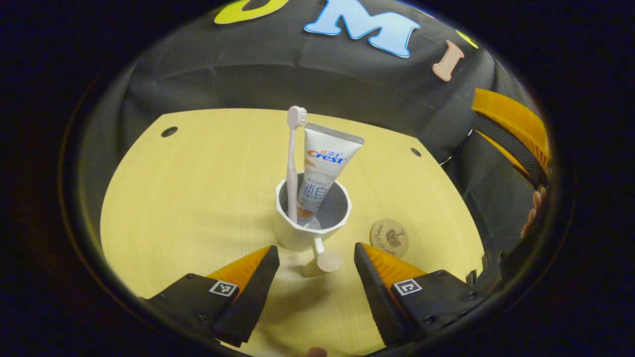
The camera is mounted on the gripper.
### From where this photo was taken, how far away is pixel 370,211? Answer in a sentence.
Measured from the camera, pixel 370,211 is 307 mm away.

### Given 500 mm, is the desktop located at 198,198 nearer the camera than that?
Yes

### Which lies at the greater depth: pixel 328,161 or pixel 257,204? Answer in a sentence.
Depth comparison of pixel 328,161 and pixel 257,204: the farther is pixel 257,204.

